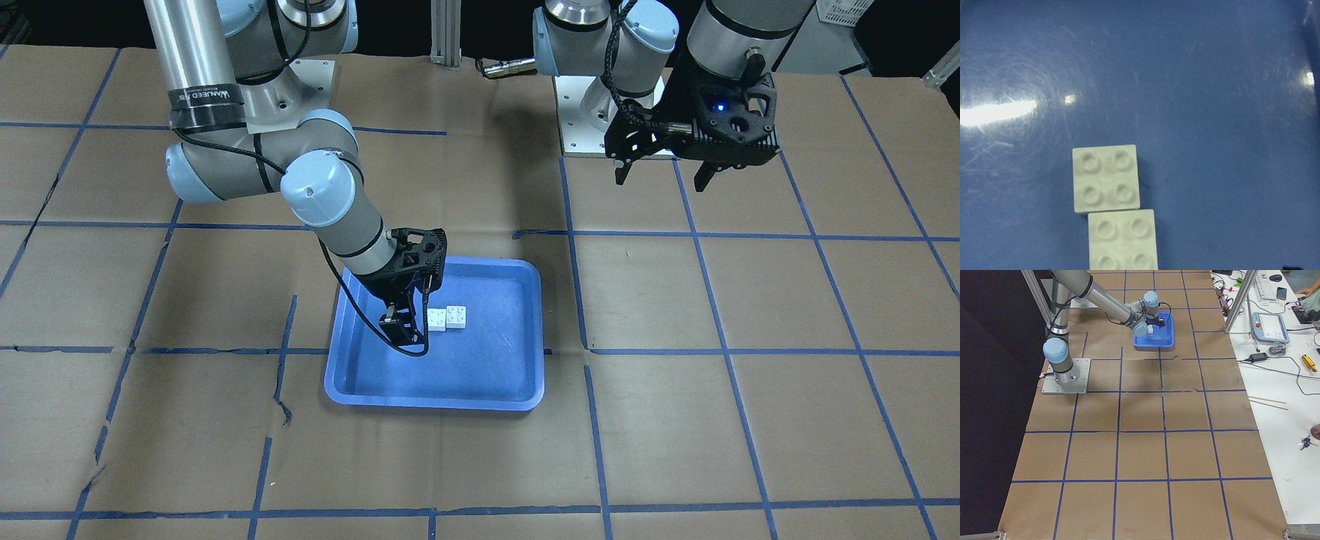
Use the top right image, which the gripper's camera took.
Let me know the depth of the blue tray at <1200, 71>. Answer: Maybe 220mm.
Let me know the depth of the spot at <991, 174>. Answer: Maybe 198mm.
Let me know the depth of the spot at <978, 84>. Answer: Maybe 210mm.
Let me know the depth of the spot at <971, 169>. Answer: Maybe 198mm.
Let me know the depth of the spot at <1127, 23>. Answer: Maybe 225mm.
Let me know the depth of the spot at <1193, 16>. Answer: Maybe 228mm.
